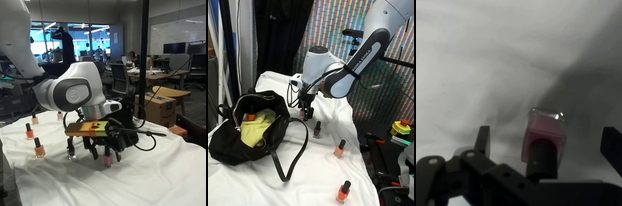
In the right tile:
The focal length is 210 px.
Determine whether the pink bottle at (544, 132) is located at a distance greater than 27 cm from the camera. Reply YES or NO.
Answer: NO.
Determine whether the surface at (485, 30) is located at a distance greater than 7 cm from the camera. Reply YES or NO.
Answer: YES.
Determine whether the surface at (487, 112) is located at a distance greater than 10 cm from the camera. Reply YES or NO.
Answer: YES.
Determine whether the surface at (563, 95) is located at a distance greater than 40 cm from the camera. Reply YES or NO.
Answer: NO.
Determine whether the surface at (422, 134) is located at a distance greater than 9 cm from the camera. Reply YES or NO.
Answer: YES.
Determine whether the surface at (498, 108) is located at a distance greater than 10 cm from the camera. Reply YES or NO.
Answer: YES.
